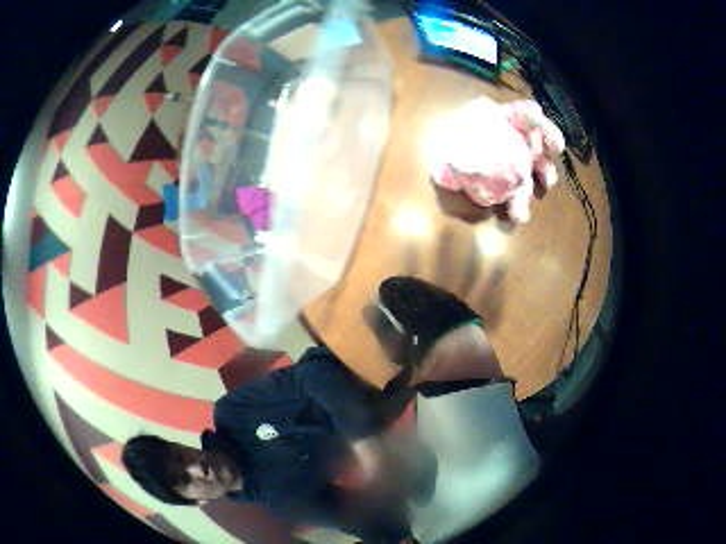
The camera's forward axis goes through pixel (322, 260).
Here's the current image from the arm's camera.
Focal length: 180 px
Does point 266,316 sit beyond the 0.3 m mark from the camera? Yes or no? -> no
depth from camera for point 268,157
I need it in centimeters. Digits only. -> 35.2
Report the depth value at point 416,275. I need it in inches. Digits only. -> 9.0
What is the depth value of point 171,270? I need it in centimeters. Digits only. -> 128.1
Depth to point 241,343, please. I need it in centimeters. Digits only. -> 118.9
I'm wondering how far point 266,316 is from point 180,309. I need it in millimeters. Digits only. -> 1504
